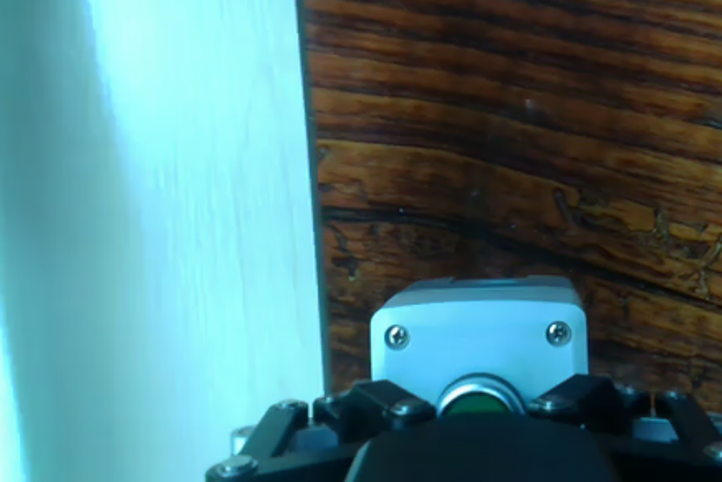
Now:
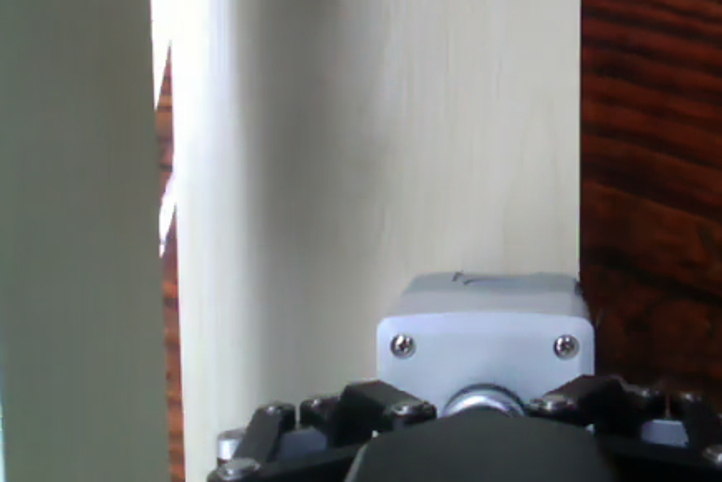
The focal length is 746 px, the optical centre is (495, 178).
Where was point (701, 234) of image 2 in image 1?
[557, 201]
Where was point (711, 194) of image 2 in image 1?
[564, 160]
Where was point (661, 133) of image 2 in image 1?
[512, 100]
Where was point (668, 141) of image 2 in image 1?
[519, 108]
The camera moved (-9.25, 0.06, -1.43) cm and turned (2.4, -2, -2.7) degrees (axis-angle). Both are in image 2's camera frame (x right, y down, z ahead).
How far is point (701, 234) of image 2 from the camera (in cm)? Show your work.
In image 1: (557, 201)
Lens distortion: small
Without the rotation = (557, 201) rotated by (-2.4, 2, 2.7) degrees = (582, 236)
Disparity in x = 582 - 701 = -119 px
Pixels from centre = 582 - 495 = 87 px
Depth = (focal length * move right - pixels from centre * move ahead) / disparity = (746 * (-9.25) - 87 * (-1.43)) / (-119) = (-6900.5 - (-124.41)) / (-119) = -6776.09 / (-119) = 56.9 cm
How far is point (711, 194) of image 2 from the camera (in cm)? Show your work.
In image 1: (564, 160)
Lens distortion: small
Without the rotation = (564, 160) rotated by (-2.4, 2, 2.7) degrees = (590, 195)
Disparity in x = 590 - 711 = -121 px
Pixels from centre = 590 - 495 = 95 px
Depth = (focal length * move right - pixels from centre * move ahead) / disparity = (746 * (-9.25) - 95 * (-1.43)) / (-121) = (-6900.5 - (-135.85)) / (-121) = -6764.65 / (-121) = 55.9 cm
